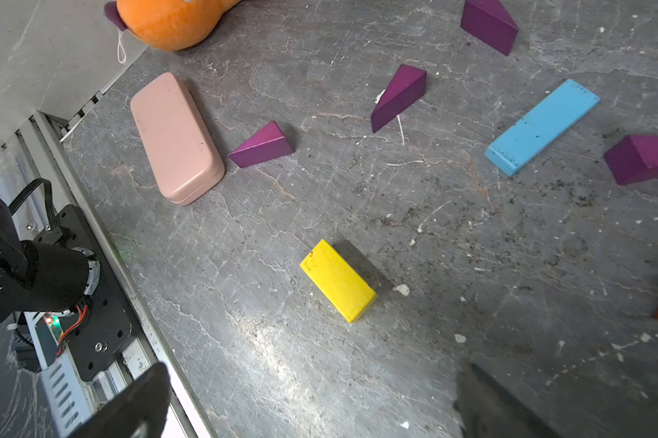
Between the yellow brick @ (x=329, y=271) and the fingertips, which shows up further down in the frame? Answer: The fingertips.
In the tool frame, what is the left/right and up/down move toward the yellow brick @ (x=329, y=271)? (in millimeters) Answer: 7 millimeters right; 56 millimeters down.
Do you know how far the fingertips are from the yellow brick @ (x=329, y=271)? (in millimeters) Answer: 136 millimeters.
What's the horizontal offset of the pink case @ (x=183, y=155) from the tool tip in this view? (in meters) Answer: 0.148 meters left.
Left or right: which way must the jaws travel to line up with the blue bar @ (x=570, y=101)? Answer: Right.
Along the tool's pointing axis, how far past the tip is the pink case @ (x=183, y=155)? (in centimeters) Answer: 23.9 centimeters.
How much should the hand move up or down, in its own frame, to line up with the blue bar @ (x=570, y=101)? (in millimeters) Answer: 56 millimeters up.
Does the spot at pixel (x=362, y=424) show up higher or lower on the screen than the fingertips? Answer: Lower.
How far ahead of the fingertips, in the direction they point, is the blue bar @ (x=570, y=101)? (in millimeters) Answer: 189 millimeters.
